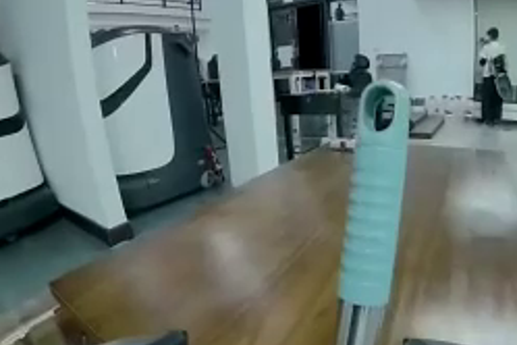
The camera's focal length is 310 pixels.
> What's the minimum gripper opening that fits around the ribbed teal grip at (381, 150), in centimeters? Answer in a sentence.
Side to side, the width of the ribbed teal grip at (381, 150) is about 2.1 cm.
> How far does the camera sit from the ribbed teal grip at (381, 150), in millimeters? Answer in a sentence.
Seen from the camera, the ribbed teal grip at (381, 150) lies at a depth of 124 mm.
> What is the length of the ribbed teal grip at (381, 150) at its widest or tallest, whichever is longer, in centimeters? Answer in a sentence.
Along its longest axis, the ribbed teal grip at (381, 150) measures 9.5 cm.
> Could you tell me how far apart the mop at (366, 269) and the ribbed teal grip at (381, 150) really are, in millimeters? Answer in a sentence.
Between the mop at (366, 269) and the ribbed teal grip at (381, 150), the distance is 49 mm.
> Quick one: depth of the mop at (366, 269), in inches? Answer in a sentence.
Measured from the camera, the mop at (366, 269) is 4.9 in away.
